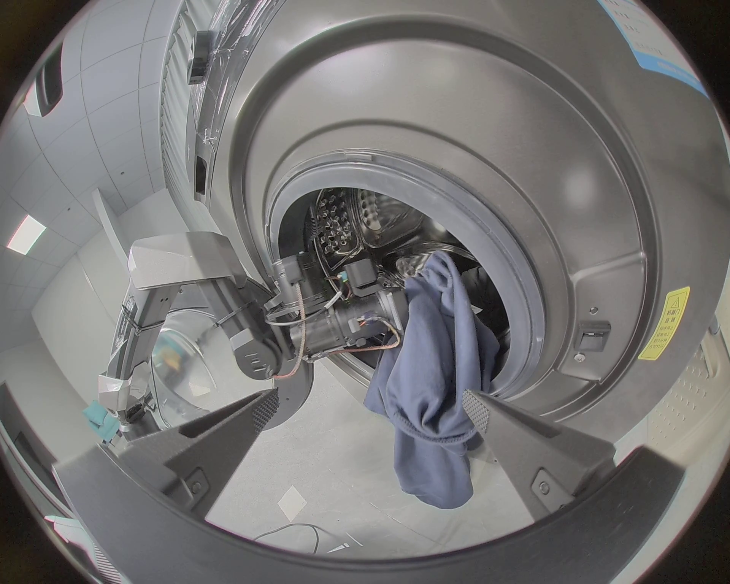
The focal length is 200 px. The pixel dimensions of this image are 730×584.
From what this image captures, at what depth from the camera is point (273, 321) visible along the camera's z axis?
221 millimetres

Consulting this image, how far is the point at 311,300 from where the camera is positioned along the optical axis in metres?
0.23

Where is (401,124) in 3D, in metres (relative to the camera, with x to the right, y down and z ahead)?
(0.017, -0.082, 0.078)

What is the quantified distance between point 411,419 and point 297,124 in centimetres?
26.5

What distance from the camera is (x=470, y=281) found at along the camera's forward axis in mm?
362

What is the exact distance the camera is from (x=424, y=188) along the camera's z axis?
0.09 metres

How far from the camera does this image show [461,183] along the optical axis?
8.2cm

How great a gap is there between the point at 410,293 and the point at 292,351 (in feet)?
0.52

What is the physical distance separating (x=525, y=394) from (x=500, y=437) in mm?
124

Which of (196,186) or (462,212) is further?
(196,186)

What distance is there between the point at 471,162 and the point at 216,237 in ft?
0.90

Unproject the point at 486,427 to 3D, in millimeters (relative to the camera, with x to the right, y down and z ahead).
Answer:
(55, 62, 71)

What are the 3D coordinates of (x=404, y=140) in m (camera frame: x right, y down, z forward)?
(0.019, -0.076, 0.083)

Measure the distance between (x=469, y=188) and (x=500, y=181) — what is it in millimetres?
15

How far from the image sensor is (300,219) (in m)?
0.22

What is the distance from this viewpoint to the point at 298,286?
0.22m

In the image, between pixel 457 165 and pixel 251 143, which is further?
pixel 251 143

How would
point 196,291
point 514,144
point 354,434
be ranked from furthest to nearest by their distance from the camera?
1. point 354,434
2. point 196,291
3. point 514,144

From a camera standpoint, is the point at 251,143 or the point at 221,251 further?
the point at 221,251

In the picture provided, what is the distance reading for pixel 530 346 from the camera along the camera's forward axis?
0.11 m

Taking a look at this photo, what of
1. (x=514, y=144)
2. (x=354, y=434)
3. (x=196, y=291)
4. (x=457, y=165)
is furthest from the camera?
(x=354, y=434)

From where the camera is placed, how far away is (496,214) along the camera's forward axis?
82 millimetres

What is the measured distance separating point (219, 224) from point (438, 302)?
0.39 meters
